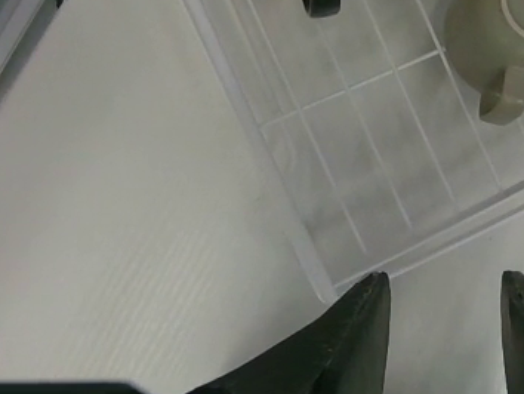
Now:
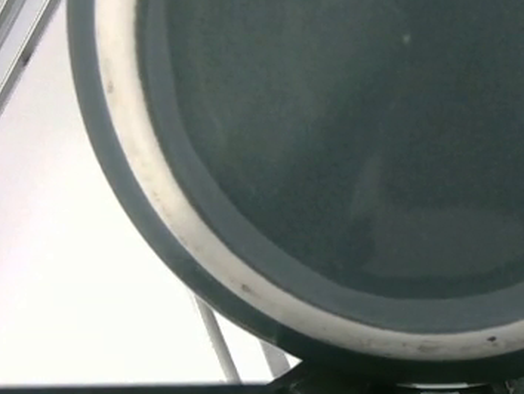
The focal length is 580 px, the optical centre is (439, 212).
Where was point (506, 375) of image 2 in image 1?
on the gripper
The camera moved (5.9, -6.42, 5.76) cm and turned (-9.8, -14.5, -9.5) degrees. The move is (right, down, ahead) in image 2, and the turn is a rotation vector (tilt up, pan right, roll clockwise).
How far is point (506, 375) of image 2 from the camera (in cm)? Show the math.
Match in image 1: it moves with the camera, so can't triangulate
Estimated depth ≈ 8.1 cm
